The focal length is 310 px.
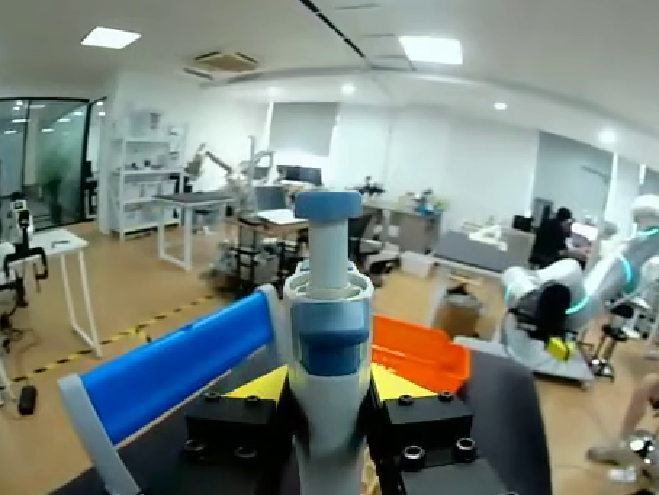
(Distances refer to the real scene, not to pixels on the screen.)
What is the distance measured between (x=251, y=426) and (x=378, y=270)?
87.36 inches

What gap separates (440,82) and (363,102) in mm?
2035

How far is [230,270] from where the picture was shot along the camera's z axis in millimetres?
2924

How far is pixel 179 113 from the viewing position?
439.1 centimetres

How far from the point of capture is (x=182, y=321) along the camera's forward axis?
209.5cm

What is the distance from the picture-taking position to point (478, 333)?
8.114 ft

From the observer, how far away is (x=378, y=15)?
2.093 metres

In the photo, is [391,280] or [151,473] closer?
[151,473]

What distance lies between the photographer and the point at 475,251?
6.850ft

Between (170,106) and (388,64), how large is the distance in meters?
3.450

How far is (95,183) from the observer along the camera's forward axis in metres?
4.424

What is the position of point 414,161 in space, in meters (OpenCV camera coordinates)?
(1.454, -1.470, 5.015)

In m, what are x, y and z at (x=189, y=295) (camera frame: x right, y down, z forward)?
(-1.247, 0.424, 2.530)

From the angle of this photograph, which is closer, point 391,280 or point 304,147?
point 391,280

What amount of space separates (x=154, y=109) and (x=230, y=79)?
1344 mm

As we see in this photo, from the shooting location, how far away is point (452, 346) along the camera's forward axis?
0.697 m

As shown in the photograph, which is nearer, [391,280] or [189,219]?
[189,219]

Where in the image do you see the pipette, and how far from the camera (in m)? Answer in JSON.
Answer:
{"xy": [327, 385], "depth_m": 0.079}
